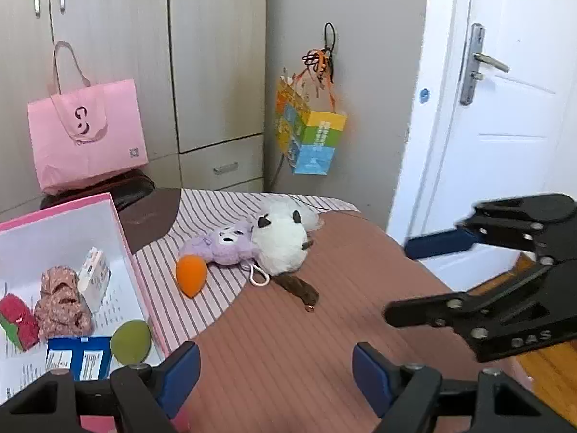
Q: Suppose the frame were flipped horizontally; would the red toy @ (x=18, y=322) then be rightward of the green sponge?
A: Yes.
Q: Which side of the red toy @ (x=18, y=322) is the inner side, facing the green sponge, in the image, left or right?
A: Right.
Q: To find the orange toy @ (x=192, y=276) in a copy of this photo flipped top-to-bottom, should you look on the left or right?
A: Left.
